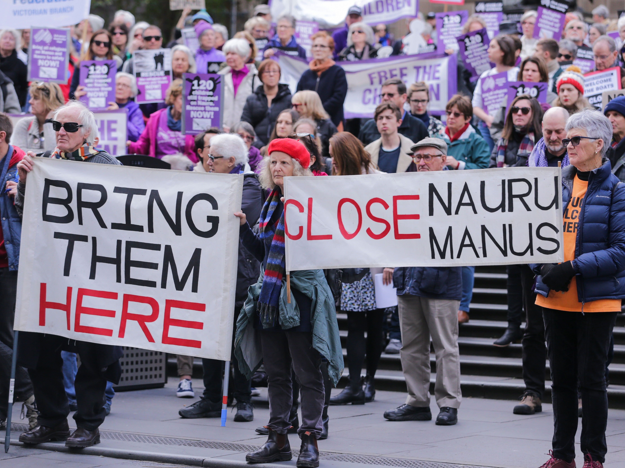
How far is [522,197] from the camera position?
11.0 meters

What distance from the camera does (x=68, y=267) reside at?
39.8ft

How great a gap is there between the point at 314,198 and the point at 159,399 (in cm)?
615

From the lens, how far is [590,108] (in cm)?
1183

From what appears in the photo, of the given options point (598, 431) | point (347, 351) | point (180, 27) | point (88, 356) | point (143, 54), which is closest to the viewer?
point (598, 431)

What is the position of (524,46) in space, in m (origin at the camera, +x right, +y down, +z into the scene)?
(3.61, -3.19, 30.14)

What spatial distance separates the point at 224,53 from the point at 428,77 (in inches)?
121

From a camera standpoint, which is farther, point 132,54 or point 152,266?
point 132,54

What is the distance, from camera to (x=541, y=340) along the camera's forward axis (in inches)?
579

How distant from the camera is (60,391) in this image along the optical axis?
12.8 meters

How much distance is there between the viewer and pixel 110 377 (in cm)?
1271

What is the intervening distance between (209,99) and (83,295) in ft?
31.0

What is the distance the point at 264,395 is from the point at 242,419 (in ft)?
7.75

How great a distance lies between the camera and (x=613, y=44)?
22749 mm

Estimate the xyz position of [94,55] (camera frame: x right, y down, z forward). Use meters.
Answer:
(-3.37, -2.76, 27.42)

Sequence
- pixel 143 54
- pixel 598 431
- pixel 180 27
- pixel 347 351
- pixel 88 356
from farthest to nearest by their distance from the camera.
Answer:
pixel 180 27
pixel 143 54
pixel 347 351
pixel 88 356
pixel 598 431

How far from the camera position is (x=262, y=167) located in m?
12.5

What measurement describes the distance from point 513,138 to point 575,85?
3.18ft

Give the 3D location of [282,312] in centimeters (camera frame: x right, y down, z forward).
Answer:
(-19, 50, 1133)

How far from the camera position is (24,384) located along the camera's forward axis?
14.3 meters

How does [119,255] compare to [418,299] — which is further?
[418,299]

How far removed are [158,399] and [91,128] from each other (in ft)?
16.5

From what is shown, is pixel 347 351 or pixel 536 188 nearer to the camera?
pixel 536 188
